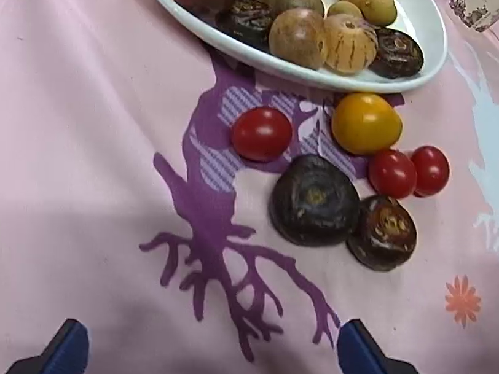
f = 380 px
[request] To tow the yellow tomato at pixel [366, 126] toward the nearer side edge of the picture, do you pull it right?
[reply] Yes
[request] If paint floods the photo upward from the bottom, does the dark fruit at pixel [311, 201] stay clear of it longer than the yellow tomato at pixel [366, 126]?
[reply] No
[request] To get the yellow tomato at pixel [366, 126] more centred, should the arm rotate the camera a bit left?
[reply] No
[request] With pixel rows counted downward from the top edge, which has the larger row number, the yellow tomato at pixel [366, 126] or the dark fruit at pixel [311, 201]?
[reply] The dark fruit
